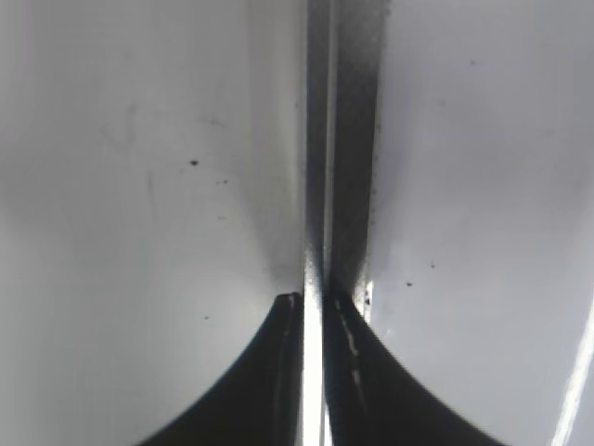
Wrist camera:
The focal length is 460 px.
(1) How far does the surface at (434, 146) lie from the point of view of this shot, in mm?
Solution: Depth: 117 mm.
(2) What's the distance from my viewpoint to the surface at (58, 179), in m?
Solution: The surface at (58, 179) sits about 0.124 m away.
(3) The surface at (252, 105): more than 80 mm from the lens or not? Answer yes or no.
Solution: yes
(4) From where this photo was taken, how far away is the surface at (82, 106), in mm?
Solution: The camera is 116 mm from the surface at (82, 106).
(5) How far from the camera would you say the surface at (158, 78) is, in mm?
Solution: Its depth is about 113 mm.
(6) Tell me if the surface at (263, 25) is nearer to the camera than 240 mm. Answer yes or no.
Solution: yes
